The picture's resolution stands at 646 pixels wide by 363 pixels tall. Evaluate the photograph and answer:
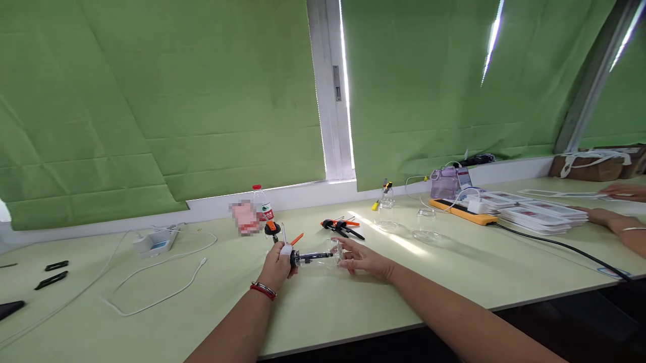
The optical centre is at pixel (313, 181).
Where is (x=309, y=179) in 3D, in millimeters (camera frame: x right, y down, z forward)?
(-19, -13, 827)

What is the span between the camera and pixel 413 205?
742mm

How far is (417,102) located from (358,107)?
28.3 centimetres

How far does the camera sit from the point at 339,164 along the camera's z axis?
0.862m

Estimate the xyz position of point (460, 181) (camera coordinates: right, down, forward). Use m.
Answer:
(0.785, 0.001, 0.865)

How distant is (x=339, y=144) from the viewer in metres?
0.825

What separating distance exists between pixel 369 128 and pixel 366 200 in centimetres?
48.1

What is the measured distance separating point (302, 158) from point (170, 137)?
532 mm

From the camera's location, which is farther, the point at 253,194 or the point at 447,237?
the point at 253,194

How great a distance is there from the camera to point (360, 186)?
82.8 centimetres

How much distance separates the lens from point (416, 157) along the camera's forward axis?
0.868 metres

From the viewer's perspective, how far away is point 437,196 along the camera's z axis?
31.20 inches

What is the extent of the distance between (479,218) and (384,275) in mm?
485

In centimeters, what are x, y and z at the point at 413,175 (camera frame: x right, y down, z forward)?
(53.8, -4.5, 86.9)

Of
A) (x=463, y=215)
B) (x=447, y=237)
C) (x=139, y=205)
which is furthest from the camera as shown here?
(x=139, y=205)

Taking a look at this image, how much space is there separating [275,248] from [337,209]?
1.558 feet

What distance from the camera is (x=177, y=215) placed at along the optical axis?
769mm

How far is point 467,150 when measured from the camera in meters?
0.937

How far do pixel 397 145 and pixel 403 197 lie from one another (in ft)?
1.141

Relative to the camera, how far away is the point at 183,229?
0.720 m

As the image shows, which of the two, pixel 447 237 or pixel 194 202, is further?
pixel 194 202

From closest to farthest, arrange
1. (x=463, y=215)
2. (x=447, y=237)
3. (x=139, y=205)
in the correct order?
(x=447, y=237), (x=463, y=215), (x=139, y=205)
